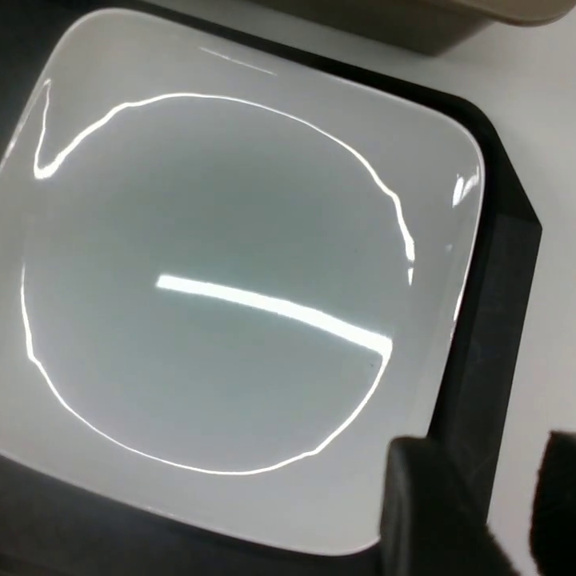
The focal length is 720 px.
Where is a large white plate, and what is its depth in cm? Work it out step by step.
Location: (198, 321)
Edges: (138, 506), (287, 60)
Size in the image = sqrt((287 - 138)^2 + (506 - 60)^2) = 470 px
True size: about 23.9 cm
Distance from the camera = focal length * true size / size in the image = 720 * 23.9 / 470 = 36.6 cm
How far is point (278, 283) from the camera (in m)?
0.371
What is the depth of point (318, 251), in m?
0.375
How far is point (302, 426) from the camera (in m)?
0.357
